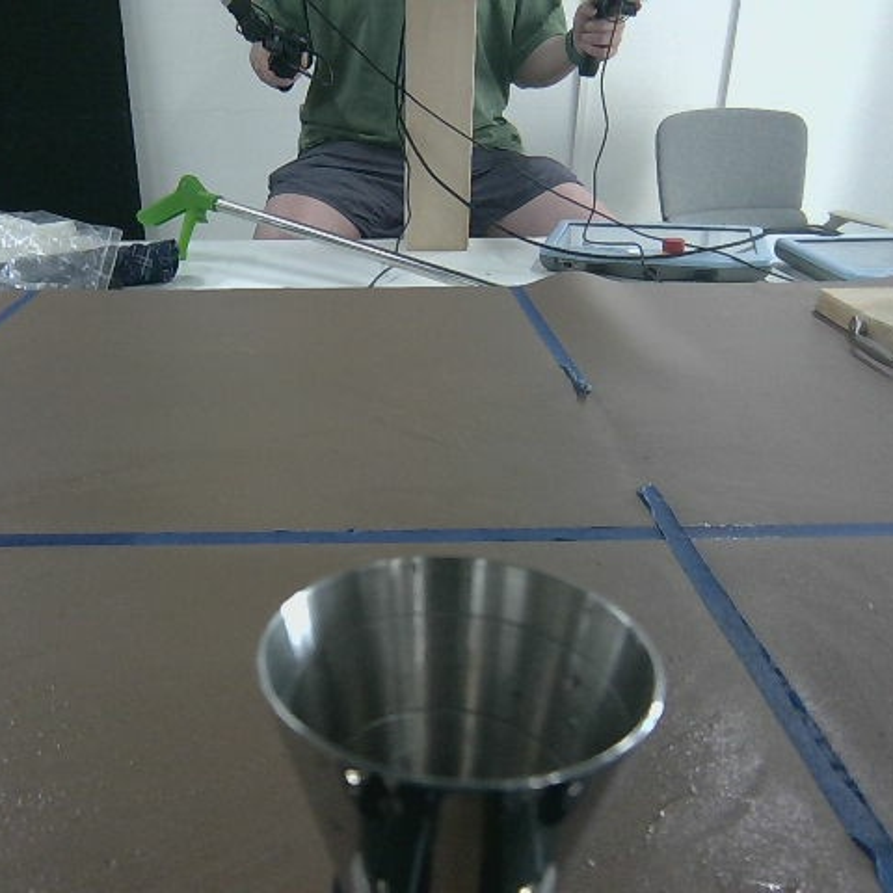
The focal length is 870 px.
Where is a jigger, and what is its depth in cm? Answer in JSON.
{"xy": [462, 702], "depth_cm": 21.5}
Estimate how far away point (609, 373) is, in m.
0.54
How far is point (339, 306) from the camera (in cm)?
67.9
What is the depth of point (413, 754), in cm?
21.4
